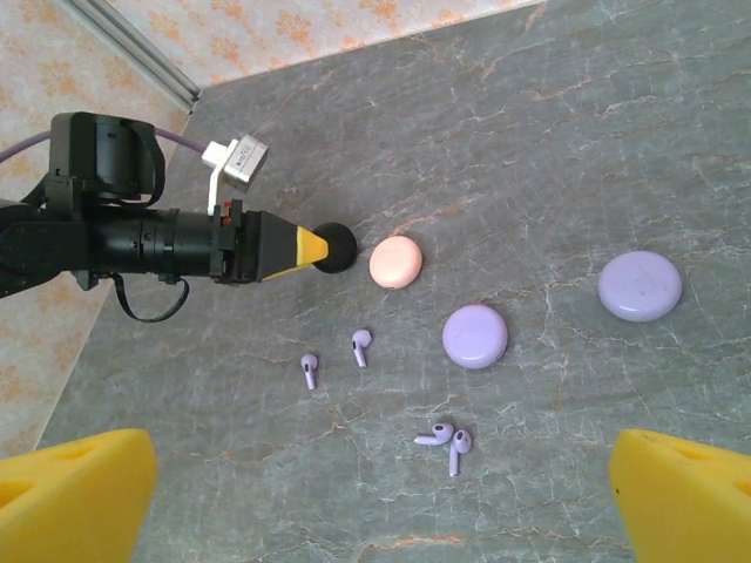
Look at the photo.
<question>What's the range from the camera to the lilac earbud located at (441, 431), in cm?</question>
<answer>33.5 centimetres from the camera.</answer>
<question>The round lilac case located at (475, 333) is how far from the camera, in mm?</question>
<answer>I'd estimate 342 millimetres.</answer>
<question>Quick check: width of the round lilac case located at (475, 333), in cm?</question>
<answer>4.8 centimetres or so.</answer>
